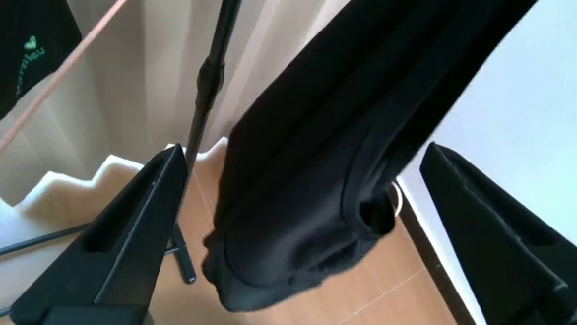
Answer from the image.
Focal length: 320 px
Work out how far pixel (430, 246) is from the camera's viewpoint.
A) 142.0 centimeters
B) 64.7 centimeters

A)

From pixel (196, 59), how far is pixel (289, 29)?
A) 25.5 centimeters
B) 8.7 centimeters
C) 5.1 centimeters
D) 14.9 centimeters

A)

Nearer to camera: pixel (289, 29), or pixel (407, 217)?
A) pixel (289, 29)
B) pixel (407, 217)

A)

